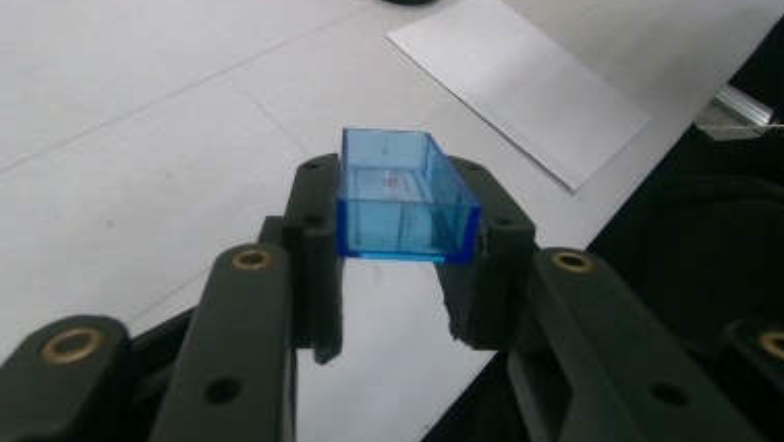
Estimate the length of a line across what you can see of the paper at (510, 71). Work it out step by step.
Actual span ≈ 14.6 cm
Edges: (438, 13), (611, 154)
Apparent span = √((611 - 438)² + (154 - 13)²) = 223 px
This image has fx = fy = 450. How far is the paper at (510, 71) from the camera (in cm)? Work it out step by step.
Distance from the camera = focal length · actual span / apparent span = 450 · 14.6 / 223 = 29.5 cm
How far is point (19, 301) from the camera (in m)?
0.169
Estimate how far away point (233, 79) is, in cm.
24.3
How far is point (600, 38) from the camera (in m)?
0.326
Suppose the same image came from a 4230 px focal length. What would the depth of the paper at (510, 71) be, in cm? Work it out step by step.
Distance from the camera = focal length · actual span / apparent span = 4230 · 14.6 / 223 = 276.9 cm
